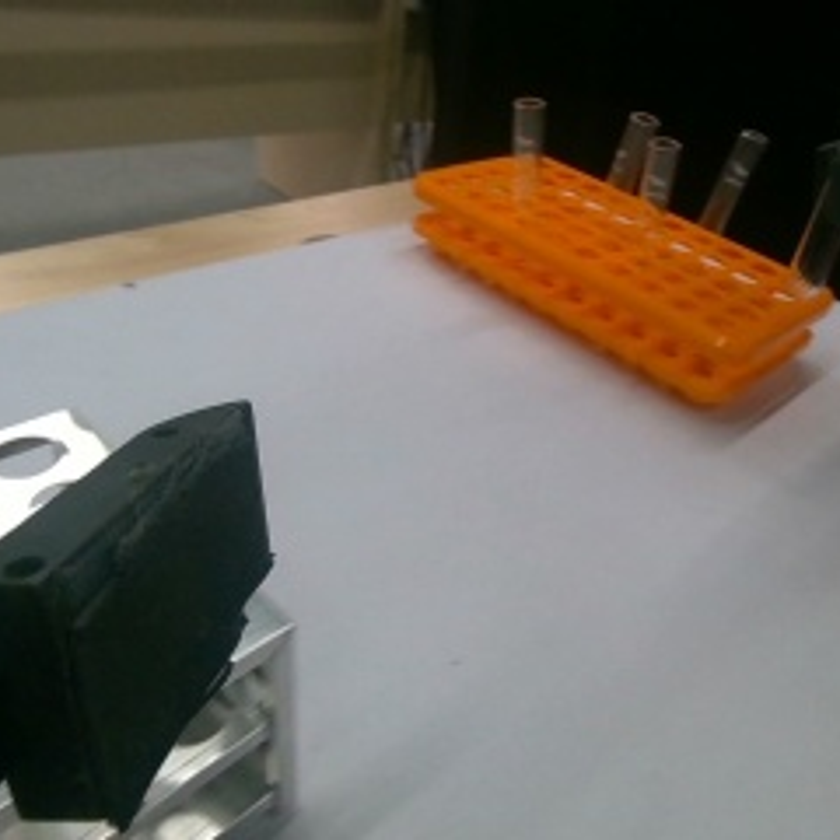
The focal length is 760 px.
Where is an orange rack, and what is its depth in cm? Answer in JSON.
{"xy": [701, 313], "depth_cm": 38.9}
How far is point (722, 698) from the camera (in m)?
0.26
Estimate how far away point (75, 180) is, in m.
2.06
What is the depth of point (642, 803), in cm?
22.1
